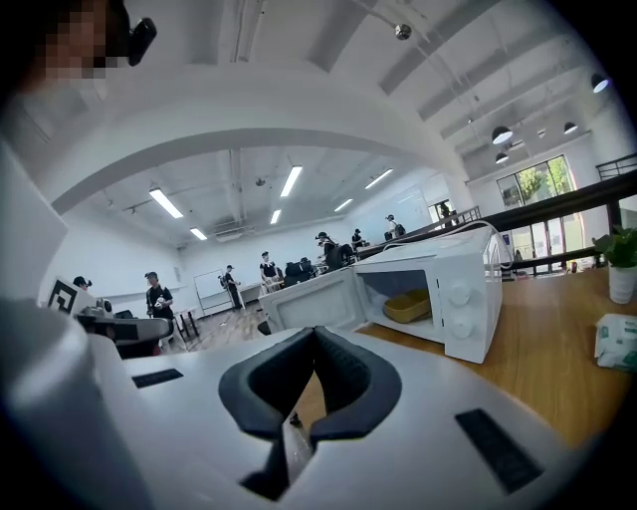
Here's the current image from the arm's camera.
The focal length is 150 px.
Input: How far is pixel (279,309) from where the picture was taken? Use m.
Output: 0.50 m
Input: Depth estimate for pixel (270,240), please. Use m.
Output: 5.55 m
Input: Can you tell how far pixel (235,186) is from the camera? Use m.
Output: 3.51 m
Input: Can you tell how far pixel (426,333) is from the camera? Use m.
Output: 0.34 m
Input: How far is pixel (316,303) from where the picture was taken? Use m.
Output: 0.54 m
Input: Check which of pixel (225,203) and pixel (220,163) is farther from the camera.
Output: pixel (225,203)
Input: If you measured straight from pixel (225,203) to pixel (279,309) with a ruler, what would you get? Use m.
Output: 4.70 m
